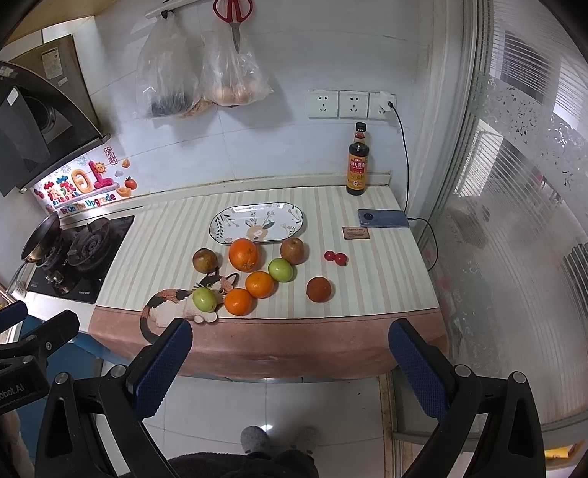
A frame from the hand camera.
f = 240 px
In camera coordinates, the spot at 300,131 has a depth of 67.5cm.
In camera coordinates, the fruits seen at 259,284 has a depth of 51.6cm.
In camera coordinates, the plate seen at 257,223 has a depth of 70.1cm.
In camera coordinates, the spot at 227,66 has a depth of 43.3cm.
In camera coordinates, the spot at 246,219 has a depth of 71.6cm.
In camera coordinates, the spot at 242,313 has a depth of 49.7cm.
